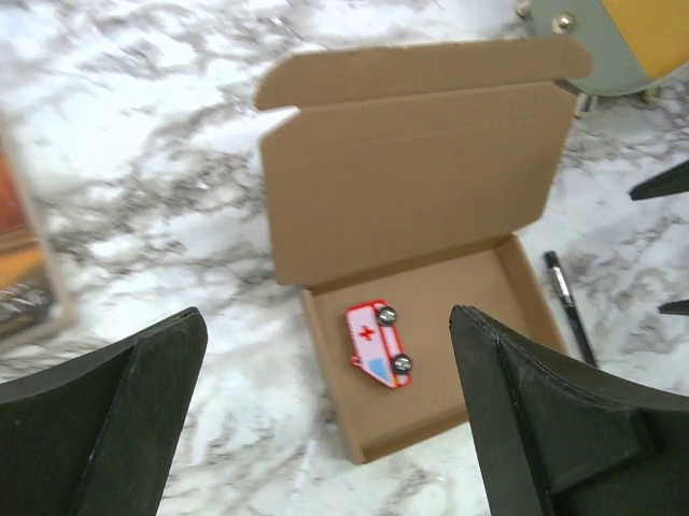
Input: How far must I push the gripper forward so the fingertips line up with the box at <417, 155> (cm)?
Output: ~16cm.
Input: How much approach distance remains between the fingertips and the black pen at <561, 285> (cm)?
Output: ~16cm.
Input: Is the target, the box at <417, 155>, left or right of where the fingers are?
Output: Right.
Input: Tell me which way, left or right, the TCP should go for the black pen at <561, 285>.
Output: Right.
